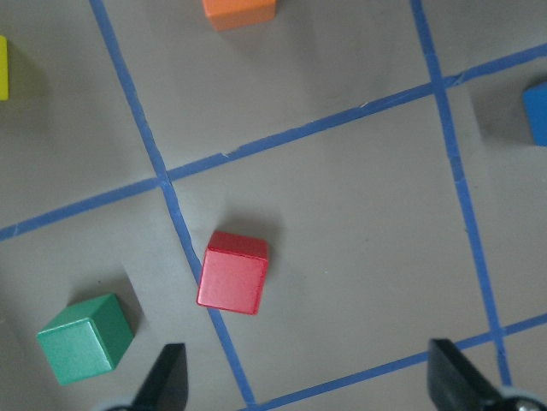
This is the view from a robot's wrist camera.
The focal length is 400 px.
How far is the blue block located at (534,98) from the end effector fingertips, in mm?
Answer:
294 millimetres
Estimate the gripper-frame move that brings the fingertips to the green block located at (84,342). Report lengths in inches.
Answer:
Left by 6 inches / down by 3 inches / forward by 6 inches
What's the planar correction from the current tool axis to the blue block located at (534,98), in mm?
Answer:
Right by 198 millimetres / up by 126 millimetres
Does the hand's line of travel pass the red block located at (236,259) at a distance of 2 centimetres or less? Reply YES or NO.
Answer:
NO
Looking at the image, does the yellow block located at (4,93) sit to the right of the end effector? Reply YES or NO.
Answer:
NO
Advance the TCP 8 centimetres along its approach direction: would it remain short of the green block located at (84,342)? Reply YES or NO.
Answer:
YES
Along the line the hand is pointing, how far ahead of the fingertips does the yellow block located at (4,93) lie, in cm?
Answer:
17 centimetres
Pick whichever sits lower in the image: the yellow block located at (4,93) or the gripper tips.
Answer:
The gripper tips
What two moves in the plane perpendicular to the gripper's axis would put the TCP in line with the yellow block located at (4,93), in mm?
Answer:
Left by 229 millimetres / up by 129 millimetres
